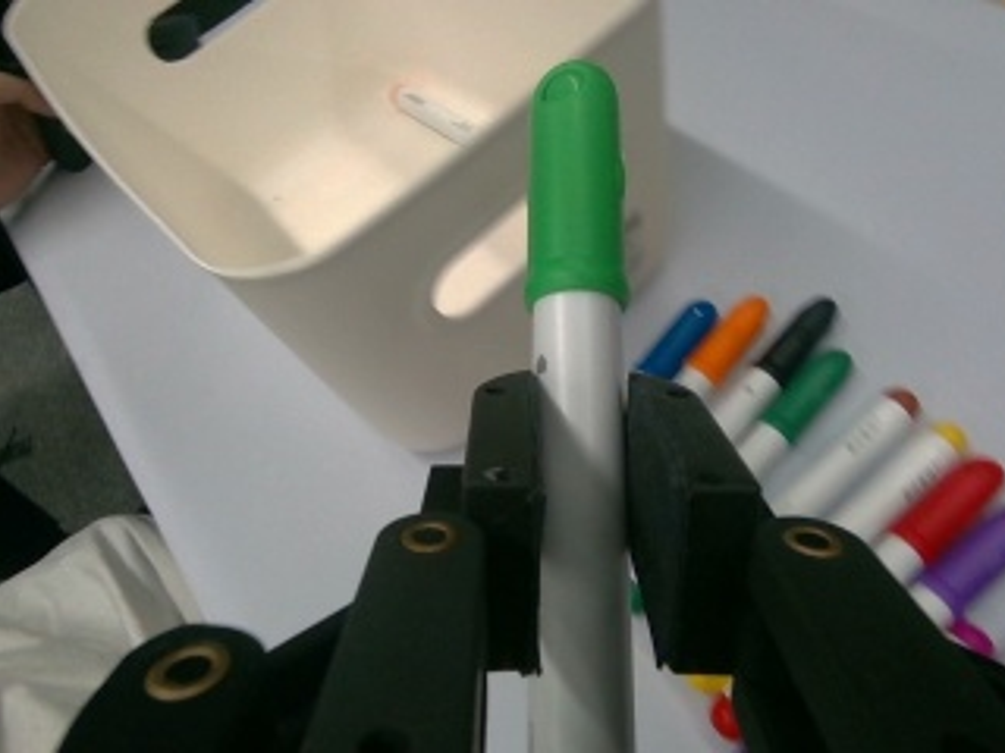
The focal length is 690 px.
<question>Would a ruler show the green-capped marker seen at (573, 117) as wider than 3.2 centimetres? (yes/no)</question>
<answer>no</answer>
